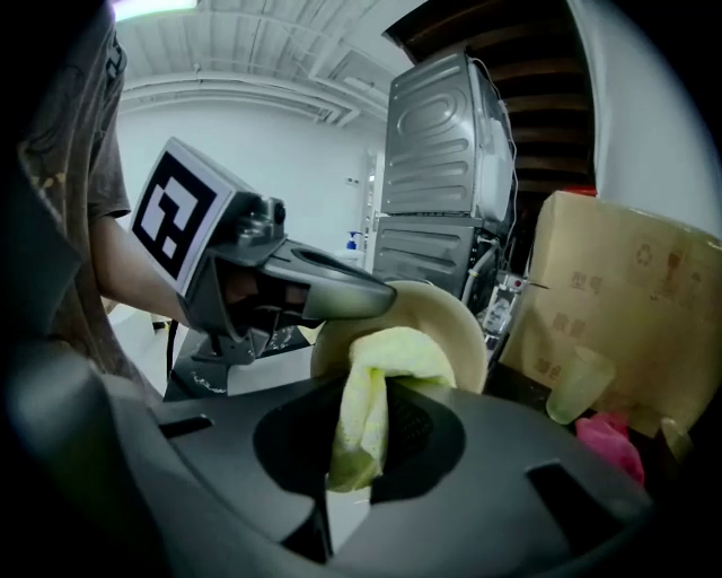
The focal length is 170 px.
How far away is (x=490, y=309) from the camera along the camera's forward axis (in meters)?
0.226

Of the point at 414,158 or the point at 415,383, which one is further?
the point at 414,158

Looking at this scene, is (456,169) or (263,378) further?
(456,169)

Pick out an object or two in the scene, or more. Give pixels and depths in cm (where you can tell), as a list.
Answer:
- yellow-green cloth (377, 385)
- green cup (578, 385)
- bowl (450, 321): 12.3 cm

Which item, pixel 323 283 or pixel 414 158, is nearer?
pixel 323 283

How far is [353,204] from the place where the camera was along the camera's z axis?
7.353 feet

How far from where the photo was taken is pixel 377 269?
90.5 cm

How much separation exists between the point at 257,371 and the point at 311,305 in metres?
0.213

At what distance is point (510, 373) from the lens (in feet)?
0.720

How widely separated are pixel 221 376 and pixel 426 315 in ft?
0.914

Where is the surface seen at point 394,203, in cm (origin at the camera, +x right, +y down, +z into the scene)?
(15.1, -38.7, 74.6)

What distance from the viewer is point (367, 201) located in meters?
2.335

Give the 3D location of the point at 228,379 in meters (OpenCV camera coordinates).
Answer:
(-0.191, 0.134, 0.188)

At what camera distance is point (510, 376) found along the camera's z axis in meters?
0.214

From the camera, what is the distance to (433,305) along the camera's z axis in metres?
0.128

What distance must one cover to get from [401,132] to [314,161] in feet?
5.249

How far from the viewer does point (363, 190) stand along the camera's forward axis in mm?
2249

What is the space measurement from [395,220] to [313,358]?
2.481 feet
